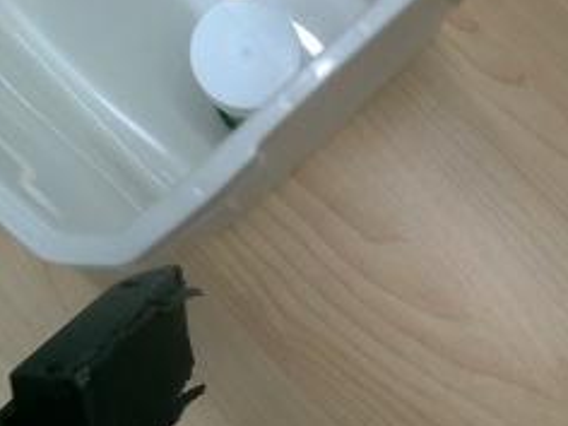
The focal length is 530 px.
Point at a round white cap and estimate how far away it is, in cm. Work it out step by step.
Position in the image: (246, 42)
Endpoints: (206, 88), (282, 12)
Apparent size = √((282 − 206)² + (88 − 12)²) = 107 px
Physical size ≈ 3.9 cm
Distance from the camera = focal length × physical size ÷ apparent size = 530 × 3.9 ÷ 107 = 19.3 cm
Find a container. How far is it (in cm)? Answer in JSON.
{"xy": [25, 68], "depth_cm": 23.8}
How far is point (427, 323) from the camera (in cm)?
25.3
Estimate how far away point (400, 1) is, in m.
0.12
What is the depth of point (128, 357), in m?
0.07
